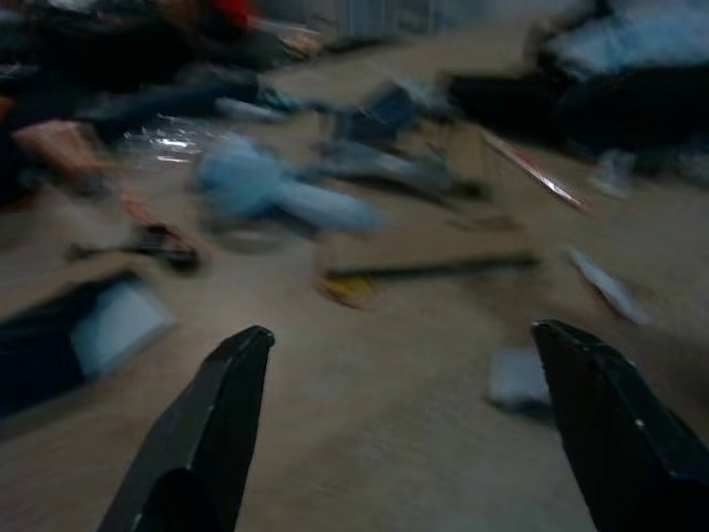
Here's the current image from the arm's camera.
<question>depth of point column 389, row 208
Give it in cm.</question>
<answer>36.5 cm or so.</answer>
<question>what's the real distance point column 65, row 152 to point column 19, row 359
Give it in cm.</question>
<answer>Looks like 24.8 cm.</answer>
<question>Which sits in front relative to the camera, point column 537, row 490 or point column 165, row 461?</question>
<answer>Point column 165, row 461.</answer>
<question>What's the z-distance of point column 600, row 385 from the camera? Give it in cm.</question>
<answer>Around 8.1 cm.</answer>
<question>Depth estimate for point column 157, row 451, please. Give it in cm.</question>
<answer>Estimated at 6.6 cm.</answer>
